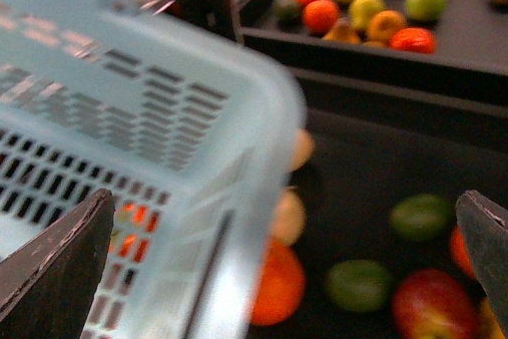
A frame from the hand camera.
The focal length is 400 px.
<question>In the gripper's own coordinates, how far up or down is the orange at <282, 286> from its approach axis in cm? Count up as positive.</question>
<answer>-31.9</answer>
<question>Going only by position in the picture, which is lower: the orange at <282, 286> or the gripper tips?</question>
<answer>the orange at <282, 286></answer>
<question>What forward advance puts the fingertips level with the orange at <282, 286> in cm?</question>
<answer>21.4</answer>
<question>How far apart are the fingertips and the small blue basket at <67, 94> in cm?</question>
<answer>27.6</answer>
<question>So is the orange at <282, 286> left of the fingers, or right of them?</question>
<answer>right</answer>
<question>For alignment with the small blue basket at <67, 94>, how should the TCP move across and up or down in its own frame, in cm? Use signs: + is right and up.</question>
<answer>(-15.7, -7.9)</answer>
